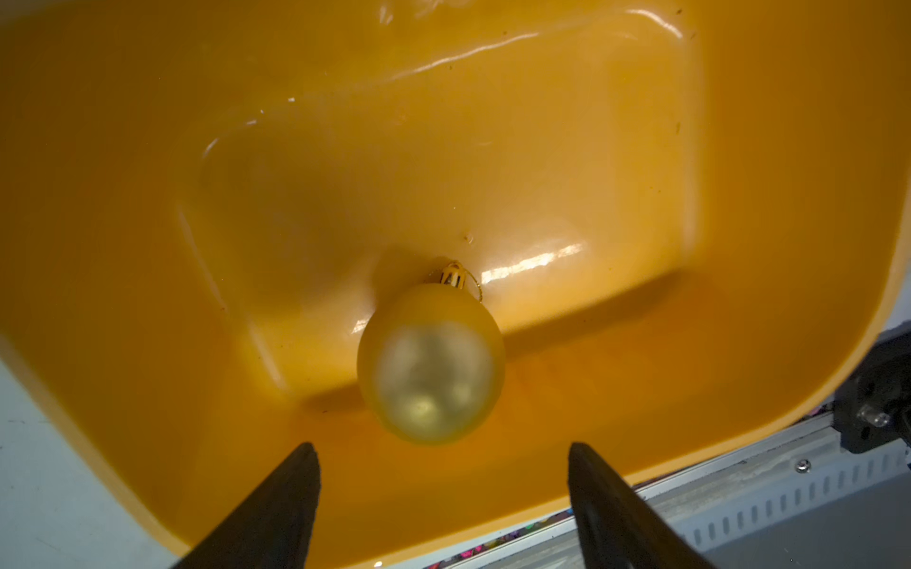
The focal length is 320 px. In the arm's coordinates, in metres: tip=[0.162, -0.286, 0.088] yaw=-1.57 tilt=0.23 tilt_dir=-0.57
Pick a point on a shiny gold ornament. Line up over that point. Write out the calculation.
Shiny gold ornament: pixel (432, 354)
Where the gripper would land: (441, 405)
Error right in the image ≈ -0.003 m
Error up in the image ≈ 0.018 m
Image right, in the arm's axes = (cos(yaw), sin(yaw)) = (cos(-1.57), sin(-1.57)) = (0.001, -1.000)
Image up, in the arm's axes = (-sin(yaw), cos(yaw)) = (1.000, 0.001)
Move = error right × image right + error up × image up = -0.003 × (0.001, -1.000) + 0.018 × (1.000, 0.001) = (0.018, 0.003) m
New position = tip + move = (0.162, -0.286) + (0.018, 0.003) = (0.180, -0.283) m
Distance to move = √(0.018² + 0.003²) = 0.018 m
Lined up to begin with (within 0.02 m)? 0.018 < 0.02, so yes
